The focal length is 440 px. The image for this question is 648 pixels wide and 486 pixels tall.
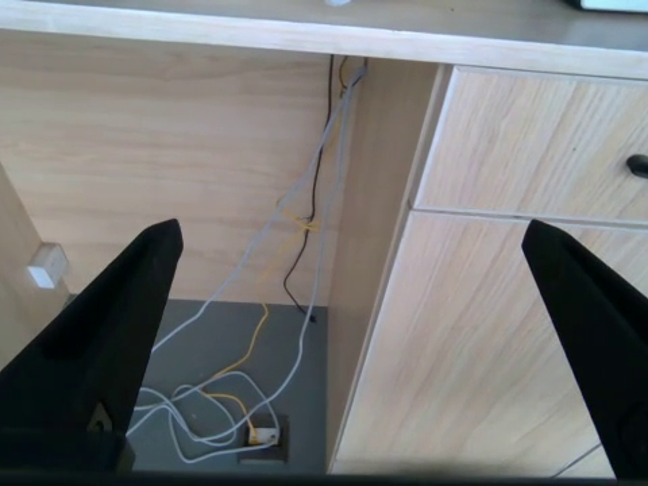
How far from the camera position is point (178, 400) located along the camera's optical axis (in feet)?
3.997

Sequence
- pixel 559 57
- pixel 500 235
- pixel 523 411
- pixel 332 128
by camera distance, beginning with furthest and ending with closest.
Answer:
pixel 332 128 → pixel 523 411 → pixel 500 235 → pixel 559 57

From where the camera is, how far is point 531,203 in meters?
0.355

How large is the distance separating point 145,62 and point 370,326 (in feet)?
2.326

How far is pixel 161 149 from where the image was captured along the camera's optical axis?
1034mm

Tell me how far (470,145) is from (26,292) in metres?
1.252

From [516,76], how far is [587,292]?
0.220m

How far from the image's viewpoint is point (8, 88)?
94.8cm

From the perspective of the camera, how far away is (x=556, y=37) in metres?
0.279

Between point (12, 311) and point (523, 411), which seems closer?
point (523, 411)

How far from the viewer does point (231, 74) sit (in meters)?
0.903

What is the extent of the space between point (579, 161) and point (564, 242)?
25.2 cm

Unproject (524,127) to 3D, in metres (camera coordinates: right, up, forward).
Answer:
(0.133, 0.076, 0.305)

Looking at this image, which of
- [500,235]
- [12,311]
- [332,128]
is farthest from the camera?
[12,311]

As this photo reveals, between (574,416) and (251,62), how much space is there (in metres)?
0.808

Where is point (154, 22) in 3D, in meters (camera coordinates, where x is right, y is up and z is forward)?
(-0.089, 0.117, 0.247)

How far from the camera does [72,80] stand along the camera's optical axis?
930 mm

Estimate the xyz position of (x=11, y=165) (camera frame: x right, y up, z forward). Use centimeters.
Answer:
(-72.5, 18.0, 108.0)

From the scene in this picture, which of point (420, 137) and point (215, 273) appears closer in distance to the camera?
point (420, 137)

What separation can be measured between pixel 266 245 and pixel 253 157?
282 millimetres

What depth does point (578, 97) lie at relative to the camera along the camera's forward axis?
287mm

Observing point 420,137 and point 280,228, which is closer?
point 420,137

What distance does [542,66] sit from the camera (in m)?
0.273
